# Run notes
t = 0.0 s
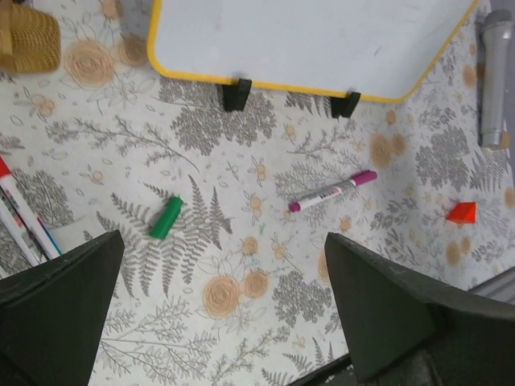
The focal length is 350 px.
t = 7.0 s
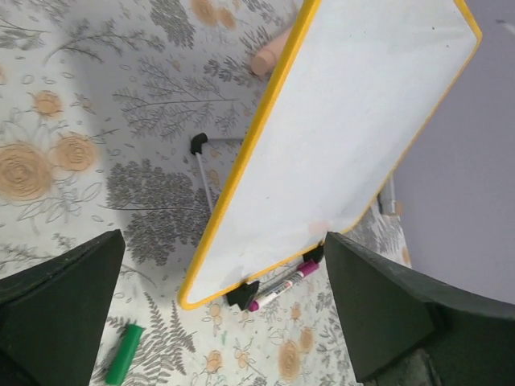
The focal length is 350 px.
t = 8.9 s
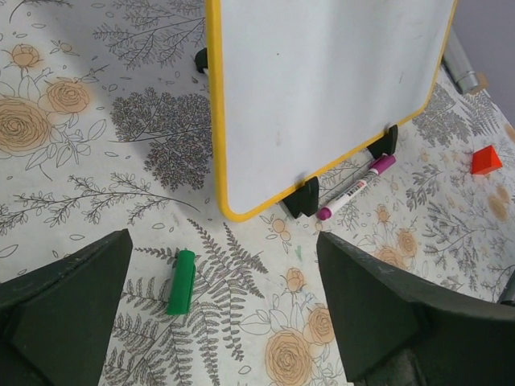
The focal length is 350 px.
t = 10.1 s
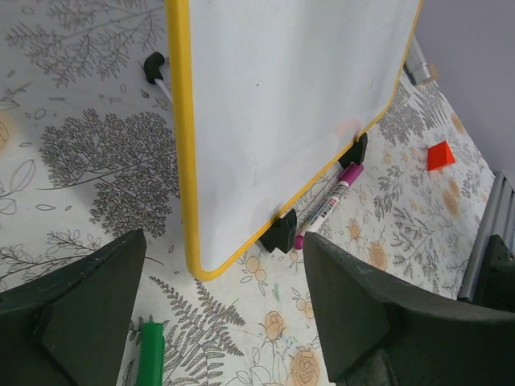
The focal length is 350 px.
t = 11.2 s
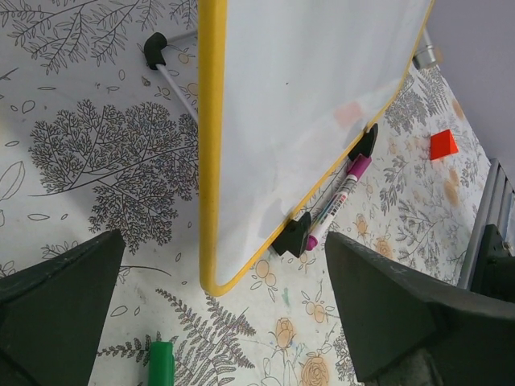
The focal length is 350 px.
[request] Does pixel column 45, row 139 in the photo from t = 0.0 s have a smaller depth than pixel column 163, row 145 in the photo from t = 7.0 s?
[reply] yes
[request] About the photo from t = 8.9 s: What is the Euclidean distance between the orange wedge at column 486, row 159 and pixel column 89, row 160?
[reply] 50.5 cm
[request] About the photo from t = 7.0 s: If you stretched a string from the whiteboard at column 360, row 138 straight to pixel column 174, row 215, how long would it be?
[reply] 17.9 cm
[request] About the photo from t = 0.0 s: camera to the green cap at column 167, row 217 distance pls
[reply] 29.5 cm
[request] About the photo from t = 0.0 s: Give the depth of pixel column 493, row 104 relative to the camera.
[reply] 61.4 cm
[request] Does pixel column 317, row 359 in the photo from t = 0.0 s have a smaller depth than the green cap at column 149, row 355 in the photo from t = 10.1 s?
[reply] no
